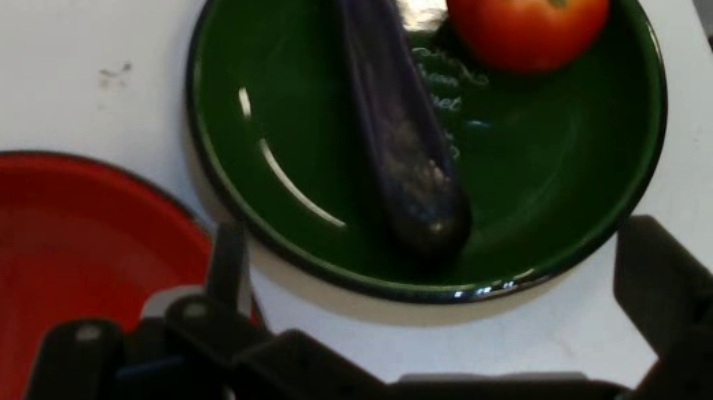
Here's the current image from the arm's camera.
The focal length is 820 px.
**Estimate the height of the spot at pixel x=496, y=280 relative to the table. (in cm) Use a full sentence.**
The spot at pixel x=496, y=280 is 3 cm above the table.

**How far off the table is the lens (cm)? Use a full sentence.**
The lens's height over the table is 38 cm.

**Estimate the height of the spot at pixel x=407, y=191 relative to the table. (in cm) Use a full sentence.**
Relative to the table, the height of the spot at pixel x=407, y=191 is 4 cm.

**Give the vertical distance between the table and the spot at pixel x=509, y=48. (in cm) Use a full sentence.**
The spot at pixel x=509, y=48 is 4 cm above the table.

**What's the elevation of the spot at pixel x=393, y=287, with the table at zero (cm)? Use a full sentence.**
Measured up from the table, the spot at pixel x=393, y=287 is at 3 cm.

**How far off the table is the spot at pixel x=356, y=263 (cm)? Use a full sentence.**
Measured up from the table, the spot at pixel x=356, y=263 is at 2 cm.

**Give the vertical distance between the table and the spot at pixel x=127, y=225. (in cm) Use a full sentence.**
The spot at pixel x=127, y=225 is 2 cm above the table.

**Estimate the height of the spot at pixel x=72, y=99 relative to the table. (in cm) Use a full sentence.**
The spot at pixel x=72, y=99 is 0 cm above the table.

